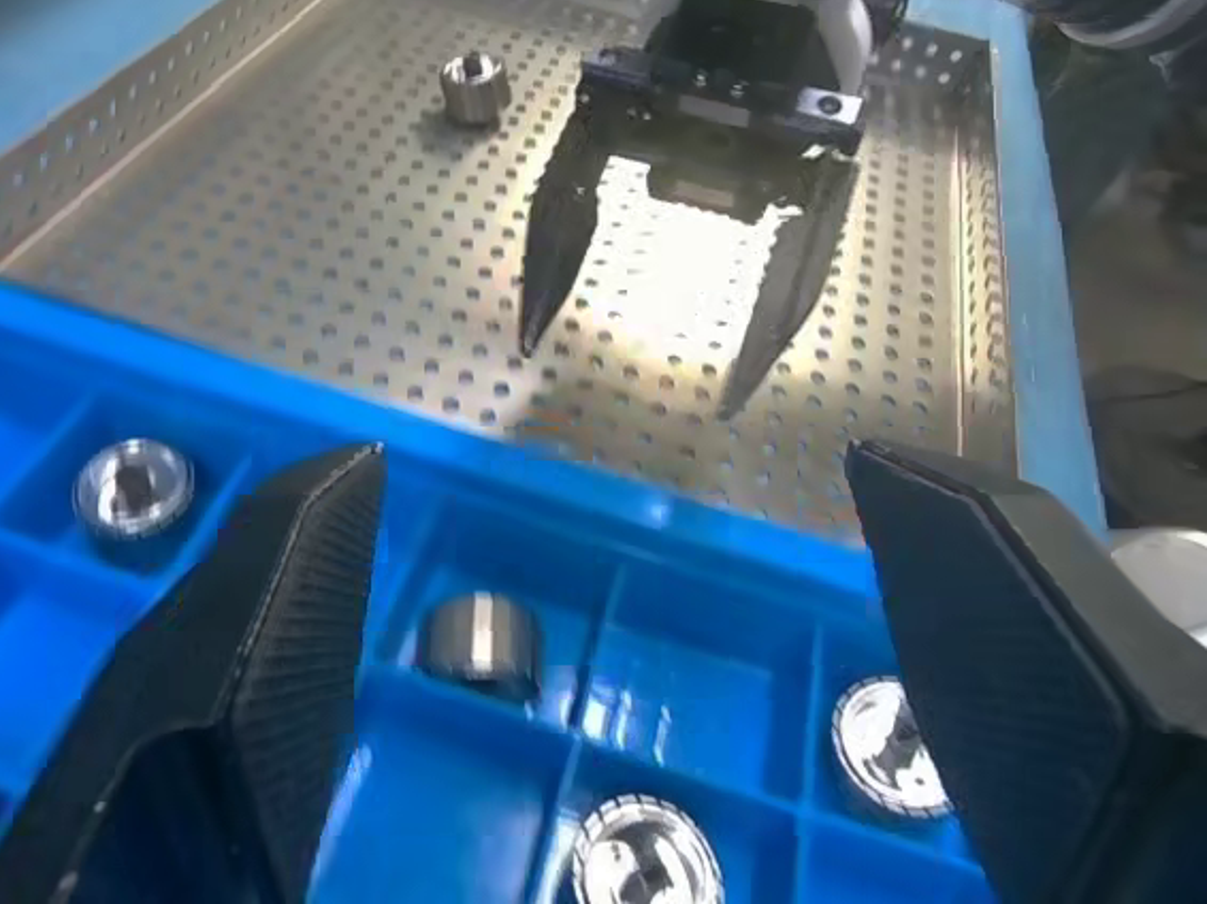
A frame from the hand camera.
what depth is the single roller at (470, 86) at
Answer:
0.415 metres
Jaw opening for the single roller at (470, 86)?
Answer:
0.033 metres
